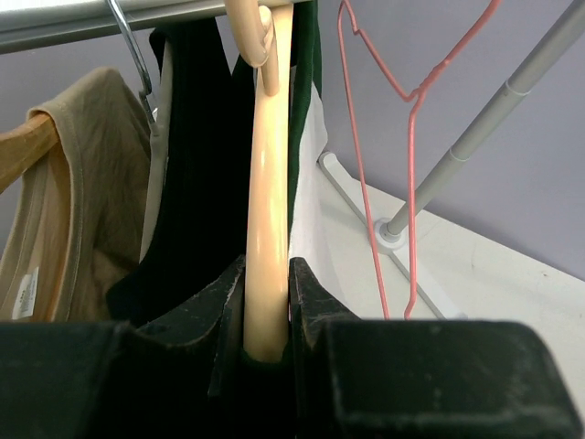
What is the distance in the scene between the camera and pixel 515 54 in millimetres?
401

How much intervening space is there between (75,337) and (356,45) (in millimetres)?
520

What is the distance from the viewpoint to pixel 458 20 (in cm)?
39.8

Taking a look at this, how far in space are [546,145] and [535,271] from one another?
0.864ft

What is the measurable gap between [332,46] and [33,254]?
1.423 feet

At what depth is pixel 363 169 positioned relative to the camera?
25.77 inches

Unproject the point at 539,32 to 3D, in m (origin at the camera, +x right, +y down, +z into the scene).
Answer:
(0.268, -0.200, 0.374)

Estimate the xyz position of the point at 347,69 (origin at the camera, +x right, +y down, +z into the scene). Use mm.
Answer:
(89, -220, 512)

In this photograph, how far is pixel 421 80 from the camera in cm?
47.3

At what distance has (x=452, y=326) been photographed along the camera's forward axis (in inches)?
1.35

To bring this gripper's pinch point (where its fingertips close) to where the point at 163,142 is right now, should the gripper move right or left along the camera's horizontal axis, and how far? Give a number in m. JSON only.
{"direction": "left", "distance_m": 0.058}

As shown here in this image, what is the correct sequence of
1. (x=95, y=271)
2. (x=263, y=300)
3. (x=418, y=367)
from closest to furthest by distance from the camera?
1. (x=418, y=367)
2. (x=263, y=300)
3. (x=95, y=271)

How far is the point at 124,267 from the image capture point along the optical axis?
1.220 ft

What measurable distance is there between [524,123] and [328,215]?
0.314m

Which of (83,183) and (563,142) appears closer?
(83,183)

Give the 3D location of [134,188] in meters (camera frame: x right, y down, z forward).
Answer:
(-0.165, -0.037, 0.392)

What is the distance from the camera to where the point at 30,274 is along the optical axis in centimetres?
25.2

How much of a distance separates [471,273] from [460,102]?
0.296m

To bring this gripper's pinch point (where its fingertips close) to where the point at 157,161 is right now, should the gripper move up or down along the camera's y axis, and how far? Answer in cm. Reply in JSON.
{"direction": "up", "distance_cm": 4.8}

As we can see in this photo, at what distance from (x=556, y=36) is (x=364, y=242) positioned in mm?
403

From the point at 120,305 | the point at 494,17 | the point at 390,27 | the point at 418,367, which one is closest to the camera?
the point at 418,367

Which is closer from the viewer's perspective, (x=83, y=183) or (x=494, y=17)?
(x=83, y=183)

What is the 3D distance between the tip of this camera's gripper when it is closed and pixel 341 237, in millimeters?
481

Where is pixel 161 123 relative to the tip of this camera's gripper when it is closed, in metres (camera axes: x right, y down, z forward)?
(-0.059, -0.069, 0.037)

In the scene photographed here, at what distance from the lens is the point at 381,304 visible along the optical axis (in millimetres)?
568

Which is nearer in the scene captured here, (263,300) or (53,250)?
(263,300)

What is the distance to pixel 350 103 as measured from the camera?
55.0 cm
